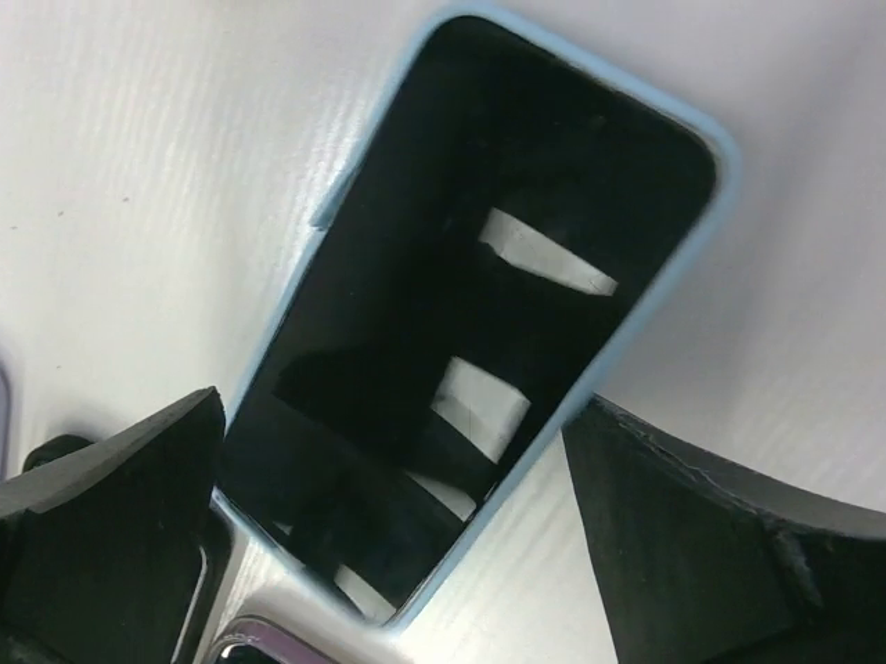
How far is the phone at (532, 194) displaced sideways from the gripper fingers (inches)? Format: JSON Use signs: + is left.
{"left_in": -1.3}

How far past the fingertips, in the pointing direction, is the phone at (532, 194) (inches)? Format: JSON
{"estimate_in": 1.1}

